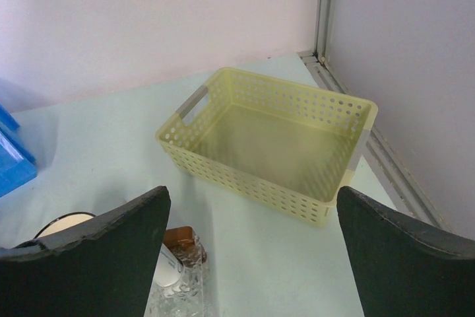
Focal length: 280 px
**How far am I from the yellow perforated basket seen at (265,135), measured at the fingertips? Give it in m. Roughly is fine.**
approx. 0.37 m

